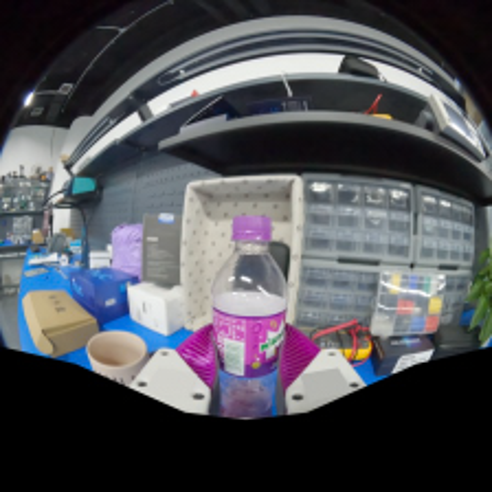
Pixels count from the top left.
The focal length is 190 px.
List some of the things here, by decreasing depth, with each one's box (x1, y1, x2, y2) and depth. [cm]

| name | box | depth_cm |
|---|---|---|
| white box | [90, 250, 112, 268] | 72.9 |
| purple bag | [112, 224, 143, 281] | 52.1 |
| dark gray box | [143, 213, 182, 288] | 47.4 |
| beige fabric storage bin | [180, 176, 303, 332] | 46.4 |
| black box | [248, 97, 310, 116] | 40.0 |
| white box | [127, 283, 185, 336] | 37.9 |
| blue box | [70, 268, 138, 325] | 35.9 |
| yellow multimeter | [314, 329, 371, 360] | 30.5 |
| beige cup | [86, 332, 149, 387] | 20.8 |

